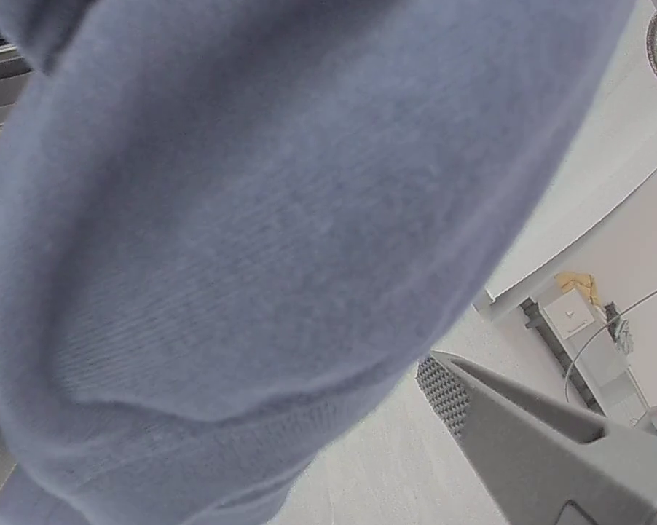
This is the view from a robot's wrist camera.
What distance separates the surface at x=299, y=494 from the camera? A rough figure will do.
0.59 meters
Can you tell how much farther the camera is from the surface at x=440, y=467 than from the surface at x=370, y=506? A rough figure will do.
0.23 meters
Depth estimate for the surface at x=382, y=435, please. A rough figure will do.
0.83 meters
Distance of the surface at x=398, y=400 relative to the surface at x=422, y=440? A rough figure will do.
0.12 meters
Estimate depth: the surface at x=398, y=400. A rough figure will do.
0.95 meters
